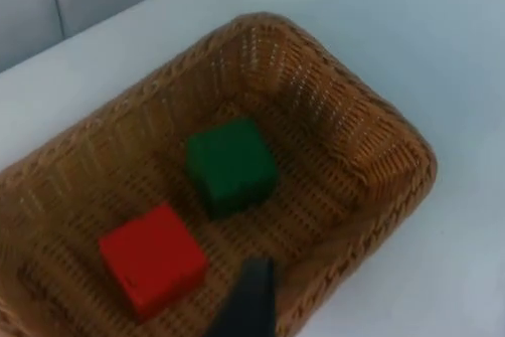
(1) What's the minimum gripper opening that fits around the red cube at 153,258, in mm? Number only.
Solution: 51
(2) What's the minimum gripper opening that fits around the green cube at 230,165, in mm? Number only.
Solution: 60
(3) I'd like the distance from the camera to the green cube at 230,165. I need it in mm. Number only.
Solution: 415
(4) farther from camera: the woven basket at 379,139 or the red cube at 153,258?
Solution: woven basket
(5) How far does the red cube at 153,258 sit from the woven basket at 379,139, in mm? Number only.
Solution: 191
